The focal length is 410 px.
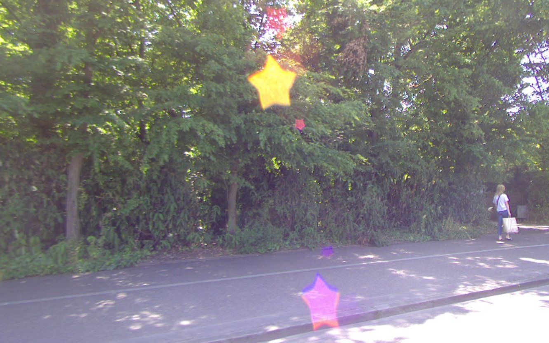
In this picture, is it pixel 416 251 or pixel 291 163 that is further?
pixel 416 251

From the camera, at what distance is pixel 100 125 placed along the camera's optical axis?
761 cm

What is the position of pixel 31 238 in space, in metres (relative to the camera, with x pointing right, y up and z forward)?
(-5.07, -1.36, 9.02)

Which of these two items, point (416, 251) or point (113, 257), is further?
point (416, 251)

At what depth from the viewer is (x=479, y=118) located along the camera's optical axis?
14303 millimetres

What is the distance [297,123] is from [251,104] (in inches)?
55.1

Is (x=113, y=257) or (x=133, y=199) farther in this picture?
(x=133, y=199)

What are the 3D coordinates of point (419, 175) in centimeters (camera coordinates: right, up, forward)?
(499, -12, 1348)

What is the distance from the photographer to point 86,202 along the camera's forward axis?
964cm

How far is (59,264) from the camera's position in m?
7.73

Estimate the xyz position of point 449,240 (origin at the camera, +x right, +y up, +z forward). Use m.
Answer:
(4.98, -1.89, 11.08)

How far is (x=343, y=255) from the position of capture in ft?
29.9

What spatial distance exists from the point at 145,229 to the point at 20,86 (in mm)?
4185

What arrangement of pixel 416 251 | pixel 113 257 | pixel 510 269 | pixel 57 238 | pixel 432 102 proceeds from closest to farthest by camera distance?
pixel 510 269 < pixel 113 257 < pixel 57 238 < pixel 416 251 < pixel 432 102

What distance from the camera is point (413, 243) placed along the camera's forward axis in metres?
10.6

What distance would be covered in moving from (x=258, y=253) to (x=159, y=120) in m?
3.50

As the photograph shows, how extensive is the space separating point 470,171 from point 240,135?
935 centimetres

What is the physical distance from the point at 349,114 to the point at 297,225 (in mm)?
3206

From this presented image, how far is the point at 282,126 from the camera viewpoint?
9.13 meters

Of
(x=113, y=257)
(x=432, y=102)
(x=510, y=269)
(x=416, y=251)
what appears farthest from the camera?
(x=432, y=102)

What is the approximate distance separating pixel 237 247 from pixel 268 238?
87cm

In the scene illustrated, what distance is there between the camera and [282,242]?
9666 mm

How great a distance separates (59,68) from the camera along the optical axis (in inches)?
293
